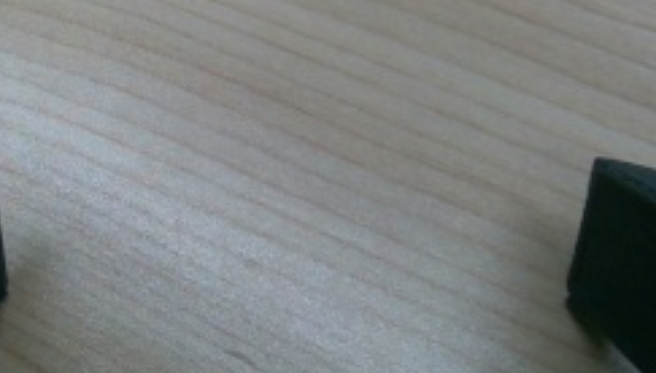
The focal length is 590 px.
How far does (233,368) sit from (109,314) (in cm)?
2.2

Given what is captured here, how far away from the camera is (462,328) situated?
0.331ft

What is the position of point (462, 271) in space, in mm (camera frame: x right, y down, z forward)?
(22, 14, 104)

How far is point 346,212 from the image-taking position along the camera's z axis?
10.5 cm

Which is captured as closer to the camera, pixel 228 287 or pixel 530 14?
pixel 228 287

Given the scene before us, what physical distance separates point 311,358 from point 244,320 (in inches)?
0.47

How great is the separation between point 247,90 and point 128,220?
33mm

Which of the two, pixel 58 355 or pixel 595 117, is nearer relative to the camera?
pixel 58 355

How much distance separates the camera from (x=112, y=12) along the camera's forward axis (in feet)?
0.374

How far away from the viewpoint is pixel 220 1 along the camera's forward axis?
0.388ft

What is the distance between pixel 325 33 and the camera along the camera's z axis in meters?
0.119

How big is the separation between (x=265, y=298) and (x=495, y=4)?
78 millimetres

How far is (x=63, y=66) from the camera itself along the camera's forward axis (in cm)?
10.8

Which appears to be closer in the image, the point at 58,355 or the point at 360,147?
the point at 58,355

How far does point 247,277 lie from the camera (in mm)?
98

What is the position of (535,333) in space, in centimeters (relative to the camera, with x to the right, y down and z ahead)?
(3.3, 2.3, 10.2)

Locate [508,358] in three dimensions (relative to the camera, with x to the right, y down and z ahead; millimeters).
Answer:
(28, 27, 100)

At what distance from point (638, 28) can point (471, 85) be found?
0.039 metres

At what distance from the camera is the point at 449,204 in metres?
0.108

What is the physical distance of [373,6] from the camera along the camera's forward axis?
123 mm

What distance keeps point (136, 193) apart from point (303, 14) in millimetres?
50
